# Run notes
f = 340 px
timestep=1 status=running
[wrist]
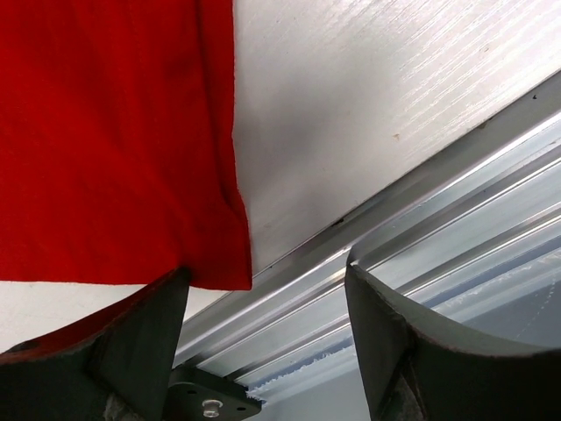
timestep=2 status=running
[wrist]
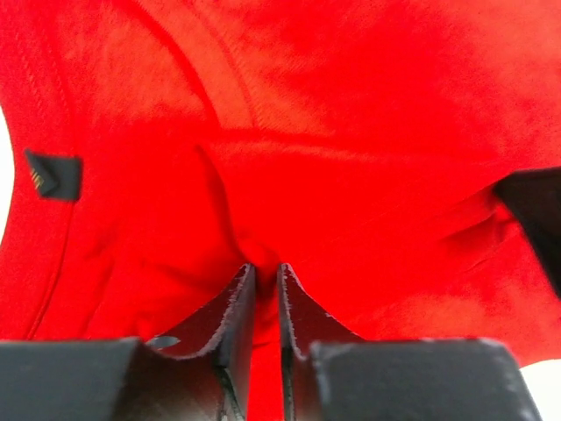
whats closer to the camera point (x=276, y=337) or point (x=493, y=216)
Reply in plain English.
Point (x=276, y=337), by the look of it.
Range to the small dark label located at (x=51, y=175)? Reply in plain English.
12 centimetres from the camera.
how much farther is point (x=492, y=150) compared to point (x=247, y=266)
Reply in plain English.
6 centimetres.
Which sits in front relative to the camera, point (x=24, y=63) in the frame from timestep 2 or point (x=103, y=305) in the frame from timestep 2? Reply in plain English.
Point (x=24, y=63) in the frame from timestep 2 is nearer.
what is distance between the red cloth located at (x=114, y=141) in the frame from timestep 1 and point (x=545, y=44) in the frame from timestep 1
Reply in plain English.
Just about 13 centimetres.
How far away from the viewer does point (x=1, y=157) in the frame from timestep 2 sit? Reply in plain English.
About 12 centimetres.
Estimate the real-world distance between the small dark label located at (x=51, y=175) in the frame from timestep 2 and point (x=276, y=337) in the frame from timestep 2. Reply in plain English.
About 12 centimetres apart.
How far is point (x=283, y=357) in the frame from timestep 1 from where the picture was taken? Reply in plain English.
Estimated at 20 centimetres.
